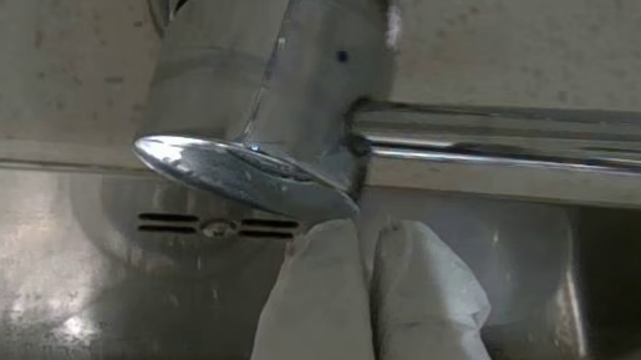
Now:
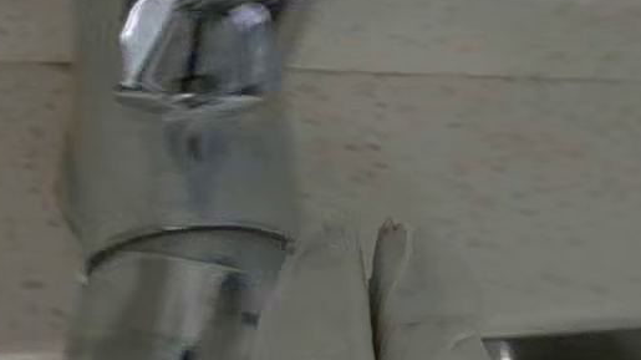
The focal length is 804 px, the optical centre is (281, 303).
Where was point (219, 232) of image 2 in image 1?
out of view
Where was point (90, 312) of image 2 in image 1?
[179, 39]
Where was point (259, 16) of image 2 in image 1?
out of view
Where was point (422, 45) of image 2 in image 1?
out of view
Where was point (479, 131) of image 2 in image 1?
out of view
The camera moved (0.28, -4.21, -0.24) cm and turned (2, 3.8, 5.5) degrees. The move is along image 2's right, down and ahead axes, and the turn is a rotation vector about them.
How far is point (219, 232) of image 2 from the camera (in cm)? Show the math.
Match in image 1: out of view, so can't triangulate
Estimated depth ≈ 14.6 cm
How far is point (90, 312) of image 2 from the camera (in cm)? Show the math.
Match in image 1: (179, 39)
Lens distortion: small
Without the rotation = (179, 39) rotated by (-2, -3.8, -5.5) degrees = (102, 80)
Shift in y = 80 - 312 = -232 px
Pixels from centre = 80 - 303 = -223 px
Depth = (focal length * move down - pixels from centre * move ahead) / shift = (804 * (-4.21) - (-223) * (-0.24)) / (-232) = (-3384.84 - 53.52) / (-232) = -3438.36 / (-232) = 14.8 cm
